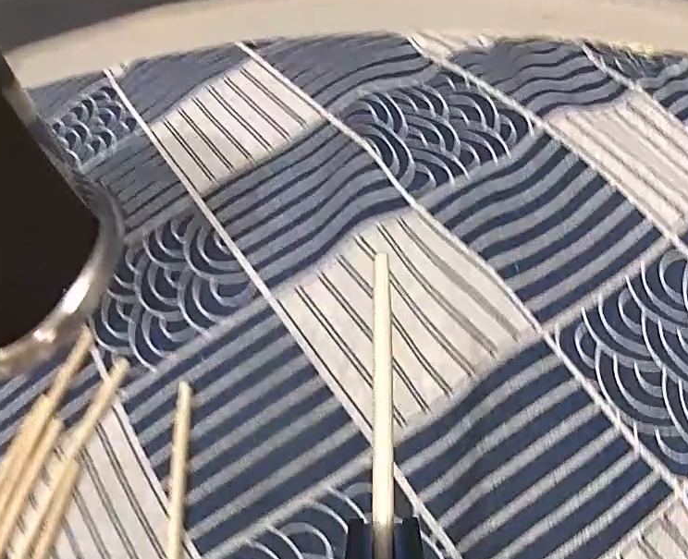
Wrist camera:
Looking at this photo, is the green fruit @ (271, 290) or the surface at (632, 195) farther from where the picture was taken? This photo doesn't show any green fruit.
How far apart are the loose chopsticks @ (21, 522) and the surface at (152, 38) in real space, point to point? 32.4 cm.
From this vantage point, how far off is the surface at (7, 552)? 18.4 cm.
